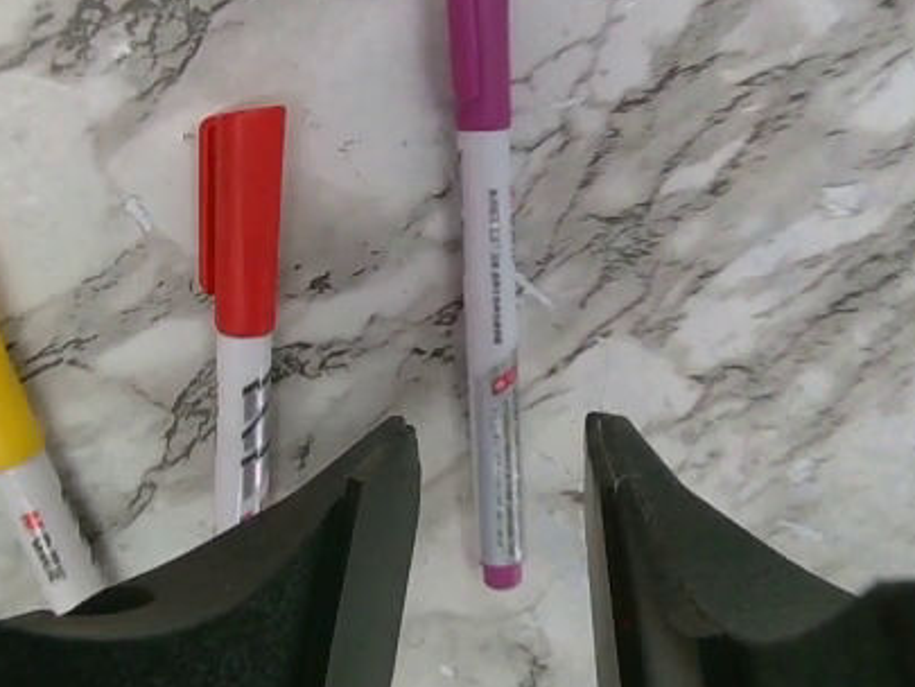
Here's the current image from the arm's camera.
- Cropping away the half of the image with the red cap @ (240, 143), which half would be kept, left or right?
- Right
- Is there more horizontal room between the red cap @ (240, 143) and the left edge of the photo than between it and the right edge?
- No
